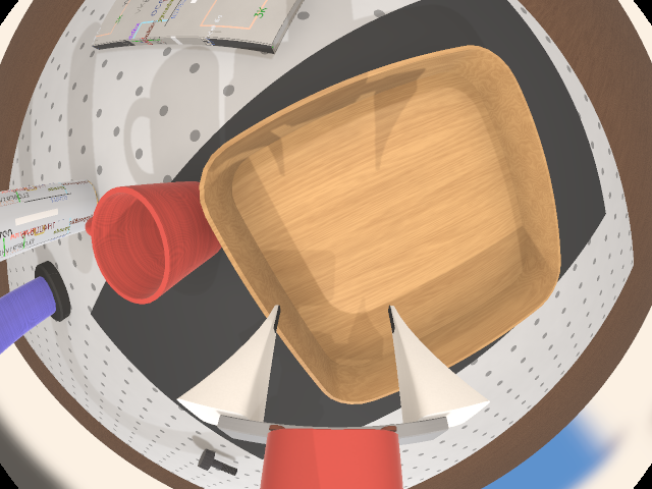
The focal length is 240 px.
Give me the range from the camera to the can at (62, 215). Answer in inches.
~4.8 inches
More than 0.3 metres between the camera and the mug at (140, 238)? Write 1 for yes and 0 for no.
0
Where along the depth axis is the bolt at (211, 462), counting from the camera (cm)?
~24.3 centimetres
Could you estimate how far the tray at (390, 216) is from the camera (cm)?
~17.3 centimetres
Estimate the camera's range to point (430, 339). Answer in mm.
~192 millimetres
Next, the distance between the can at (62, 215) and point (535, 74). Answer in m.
~0.462 metres
